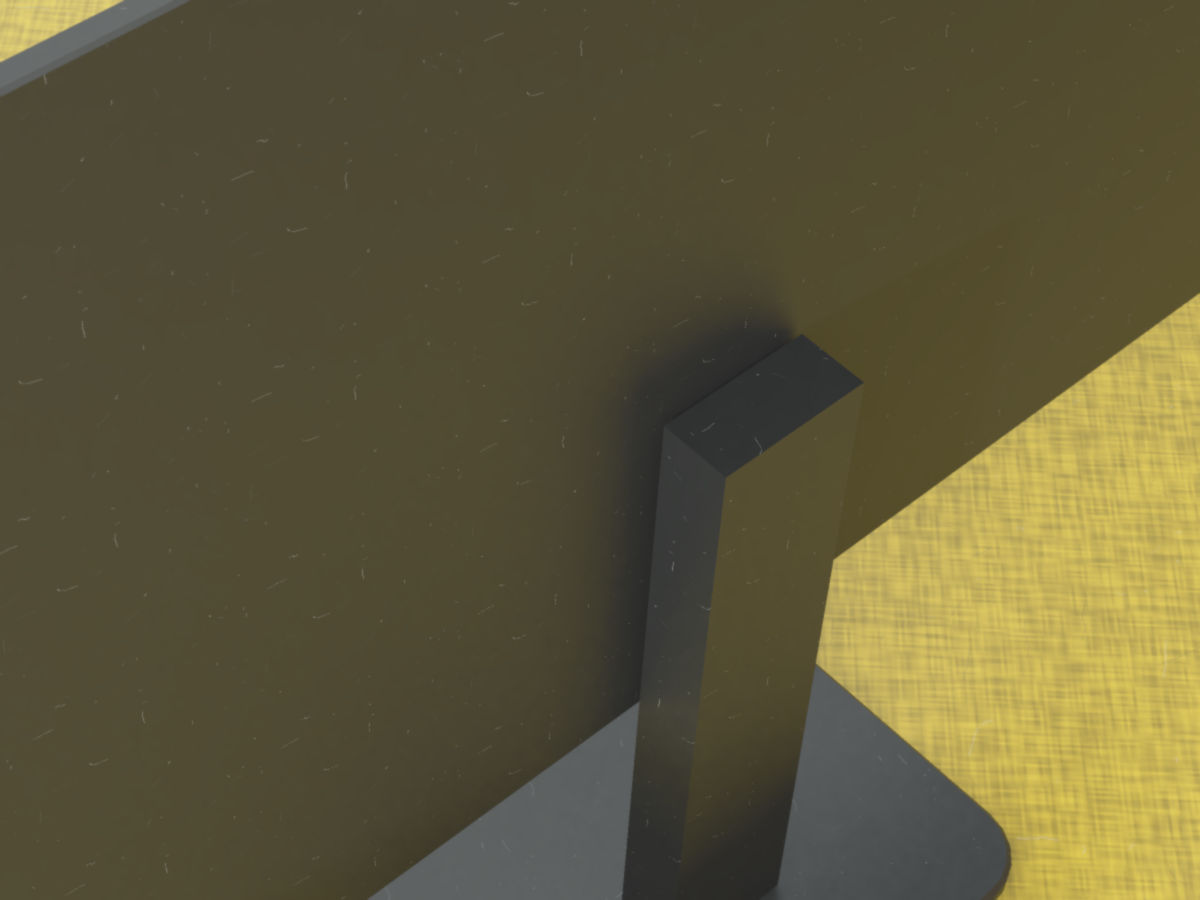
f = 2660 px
**Question:** Pixel [39, 73] — depth?
**Answer:** 49.4 centimeters

**Question:** Work out how far pixel [478, 120] is from the camera's viewpoint.
**Answer:** 59.9 centimeters

**Question:** Where along the depth axis is pixel [1074, 578], counting from the camera?
**Answer:** 107.5 centimeters

**Question:** What's the camera depth reading for pixel [539, 848]?
**Answer:** 97.0 centimeters

**Question:** Pixel [715, 646] — depth?
**Answer:** 79.8 centimeters

